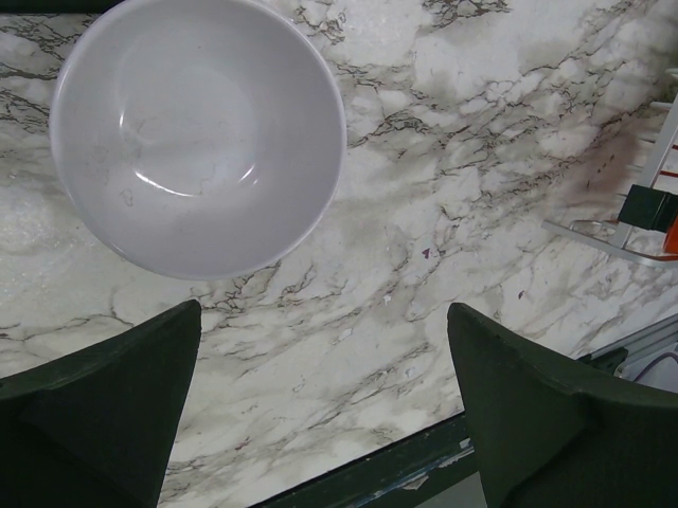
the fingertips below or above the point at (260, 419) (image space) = Above
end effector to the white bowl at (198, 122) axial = 4 inches
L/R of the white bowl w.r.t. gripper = Left
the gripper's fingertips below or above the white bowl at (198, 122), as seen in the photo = Below
